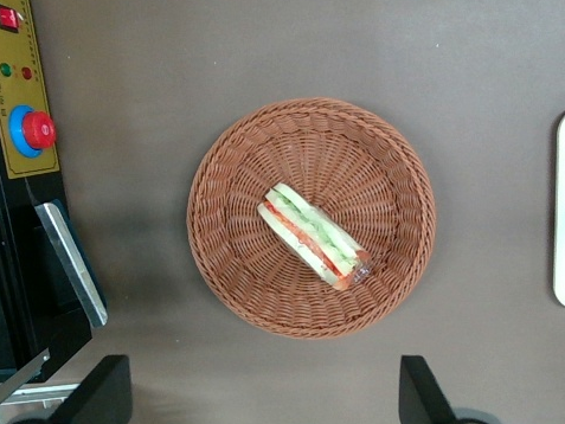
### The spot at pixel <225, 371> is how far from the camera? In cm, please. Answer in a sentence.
The estimated depth of the spot at pixel <225, 371> from the camera is 65.8 centimetres.

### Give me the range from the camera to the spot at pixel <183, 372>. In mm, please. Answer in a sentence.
The estimated depth of the spot at pixel <183, 372> from the camera is 664 millimetres.

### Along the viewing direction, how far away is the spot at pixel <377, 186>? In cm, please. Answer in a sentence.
In camera coordinates, the spot at pixel <377, 186> has a depth of 56.3 centimetres.

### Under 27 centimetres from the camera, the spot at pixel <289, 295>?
No

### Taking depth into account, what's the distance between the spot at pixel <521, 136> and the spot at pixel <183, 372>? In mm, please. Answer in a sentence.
Measured in 3D, the distance from the spot at pixel <521, 136> to the spot at pixel <183, 372> is 555 millimetres.

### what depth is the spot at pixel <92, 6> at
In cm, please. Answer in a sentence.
The spot at pixel <92, 6> sits 56.0 centimetres from the camera.

